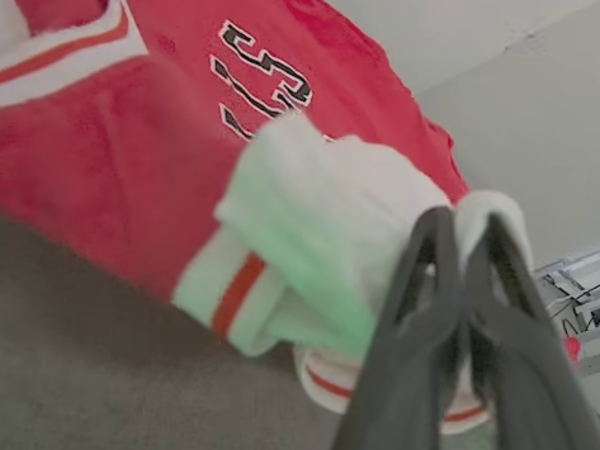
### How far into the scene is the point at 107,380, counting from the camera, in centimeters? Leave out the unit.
20.7

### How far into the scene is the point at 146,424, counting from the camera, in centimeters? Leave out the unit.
21.3

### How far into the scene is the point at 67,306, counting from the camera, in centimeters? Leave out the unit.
20.2

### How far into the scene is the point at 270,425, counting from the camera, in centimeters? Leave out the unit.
25.3

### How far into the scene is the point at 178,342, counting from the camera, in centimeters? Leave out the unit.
22.8

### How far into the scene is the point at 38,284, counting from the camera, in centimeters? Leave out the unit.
19.7

